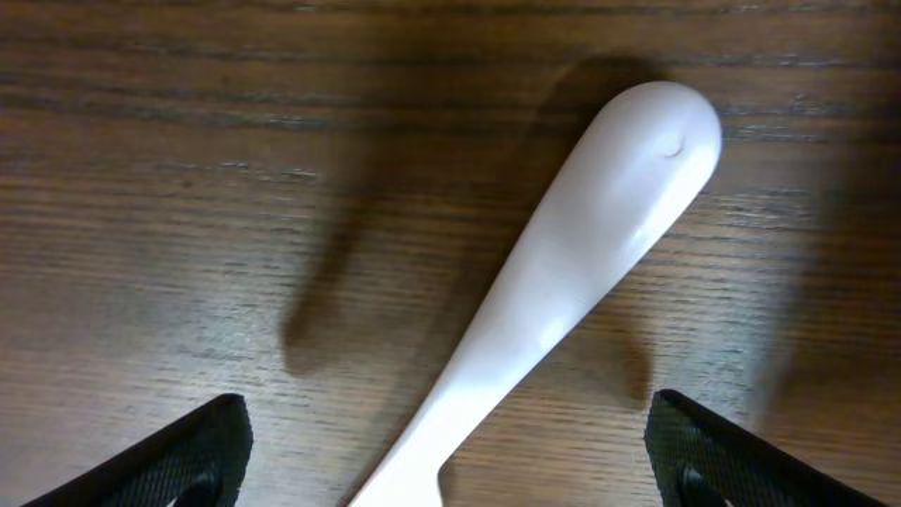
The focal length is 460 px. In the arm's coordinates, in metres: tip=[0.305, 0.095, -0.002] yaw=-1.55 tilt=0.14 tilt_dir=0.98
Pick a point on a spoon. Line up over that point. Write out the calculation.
Spoon: at (637, 171)
Where the gripper would land: (450, 398)
Offset right in the image ≈ 0.031 m
Offset up in the image ≈ 0.052 m
Image right, in the arm's axes = (cos(yaw), sin(yaw)) = (cos(-1.55), sin(-1.55)) = (0.021, -1.000)
Image up, in the arm's axes = (-sin(yaw), cos(yaw)) = (1.000, 0.021)
Move = offset right · image right + offset up · image up = 0.031 · (0.021, -1.000) + 0.052 · (1.000, 0.021) = (0.053, -0.030) m
Target = tip + move = (0.305, 0.095) + (0.053, -0.030) = (0.358, 0.065) m
Length of the move = √(0.053² + (-0.030)²) = 0.061 m
Already lined up (within 0.02 m)? 0.061 ≥ 0.02, so no
